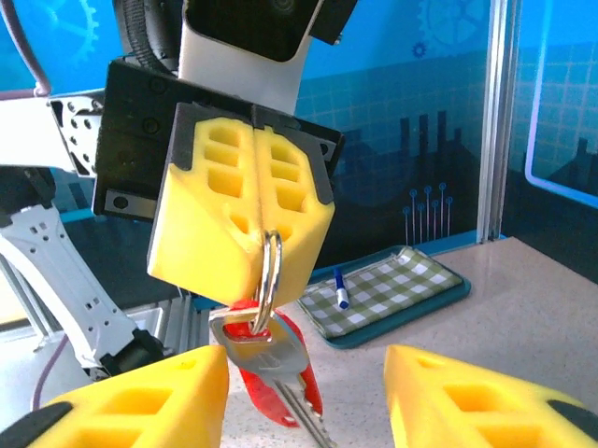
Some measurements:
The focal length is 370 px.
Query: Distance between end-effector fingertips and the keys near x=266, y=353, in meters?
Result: 0.011 m
